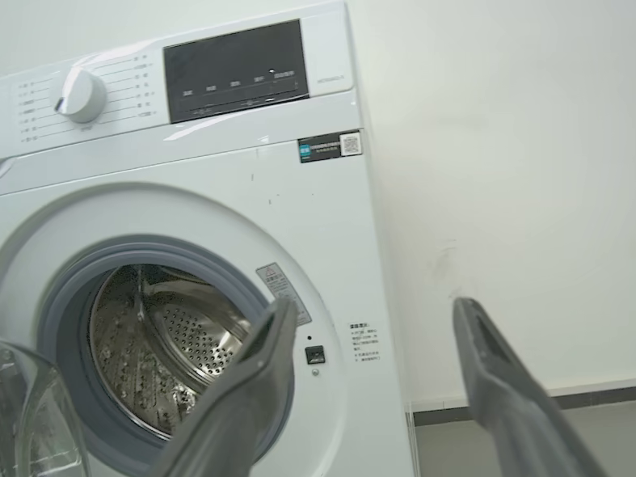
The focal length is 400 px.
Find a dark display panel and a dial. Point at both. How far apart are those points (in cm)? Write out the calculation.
Dark display panel: pixel (234, 71), depth ≈ 41.0 cm
Dial: pixel (81, 96), depth ≈ 41.4 cm
Difference in the image plane ≈ 16.6 cm
Depth difference = 41.4 − 41.0 = 0.4 cm
Total distance = √(difference in the image plane² + depth difference²) = √(16.6² + 0.4²) = 16.6 cm
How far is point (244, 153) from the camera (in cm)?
42.1
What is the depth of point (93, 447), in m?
0.543
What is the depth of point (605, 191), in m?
0.947
